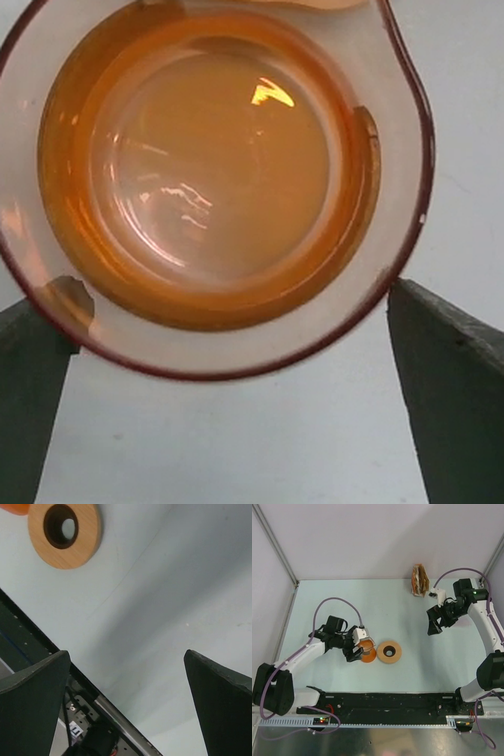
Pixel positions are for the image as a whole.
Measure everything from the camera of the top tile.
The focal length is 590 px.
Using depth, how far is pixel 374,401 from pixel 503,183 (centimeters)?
About 9.7 cm
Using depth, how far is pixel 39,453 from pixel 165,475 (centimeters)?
About 11.4 cm
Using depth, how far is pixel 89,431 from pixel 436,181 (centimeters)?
About 16.4 cm
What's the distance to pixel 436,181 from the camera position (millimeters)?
About 221 mm
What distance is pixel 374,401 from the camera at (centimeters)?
About 23.1 cm
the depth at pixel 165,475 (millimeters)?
About 232 mm
